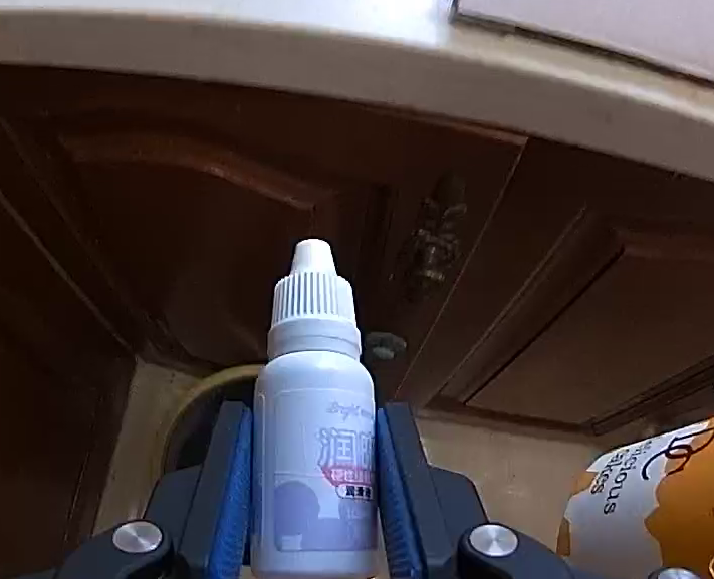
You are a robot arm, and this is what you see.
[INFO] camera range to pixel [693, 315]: 16.8in
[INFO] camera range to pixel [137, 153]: 13.6in
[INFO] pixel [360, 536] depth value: 4.0in
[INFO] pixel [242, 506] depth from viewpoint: 3.9in
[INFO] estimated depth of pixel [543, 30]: 8.9in
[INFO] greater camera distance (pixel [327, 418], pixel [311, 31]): Pixel [311, 31]
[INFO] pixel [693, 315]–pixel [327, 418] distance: 16.3in
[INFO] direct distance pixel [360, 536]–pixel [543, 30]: 8.1in
